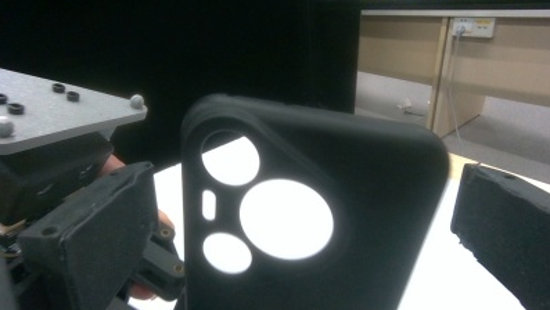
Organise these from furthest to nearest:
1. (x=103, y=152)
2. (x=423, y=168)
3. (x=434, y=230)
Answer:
(x=434, y=230) → (x=103, y=152) → (x=423, y=168)

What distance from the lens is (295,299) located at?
0.10m

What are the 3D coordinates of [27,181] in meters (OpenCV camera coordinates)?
(-0.088, 0.010, 0.106)

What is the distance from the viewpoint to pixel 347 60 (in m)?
1.37

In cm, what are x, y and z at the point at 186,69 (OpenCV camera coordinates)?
(-36.2, -34.9, 122.7)

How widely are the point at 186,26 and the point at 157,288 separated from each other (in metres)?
1.21

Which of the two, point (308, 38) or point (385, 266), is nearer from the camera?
point (385, 266)

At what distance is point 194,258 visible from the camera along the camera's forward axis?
0.330 ft

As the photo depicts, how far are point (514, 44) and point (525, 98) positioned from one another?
243 mm

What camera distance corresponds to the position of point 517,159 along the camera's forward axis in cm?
148.4

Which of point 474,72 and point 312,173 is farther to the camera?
point 474,72

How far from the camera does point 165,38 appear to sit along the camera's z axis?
3.750 ft

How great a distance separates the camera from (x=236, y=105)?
79mm

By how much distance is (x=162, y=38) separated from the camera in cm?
113.6

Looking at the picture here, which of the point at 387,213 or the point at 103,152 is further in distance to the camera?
the point at 103,152

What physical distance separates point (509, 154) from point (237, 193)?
74.61 inches

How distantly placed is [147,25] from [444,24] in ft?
4.34

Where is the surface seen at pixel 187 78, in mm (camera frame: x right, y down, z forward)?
(-360, -318, 1238)

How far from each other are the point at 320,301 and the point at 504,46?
1626mm

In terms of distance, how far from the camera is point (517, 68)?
128.8 centimetres

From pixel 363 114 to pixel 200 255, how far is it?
219.0cm

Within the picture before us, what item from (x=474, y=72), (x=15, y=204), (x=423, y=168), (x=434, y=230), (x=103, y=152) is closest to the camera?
(x=423, y=168)

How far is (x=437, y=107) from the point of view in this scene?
162.2 cm
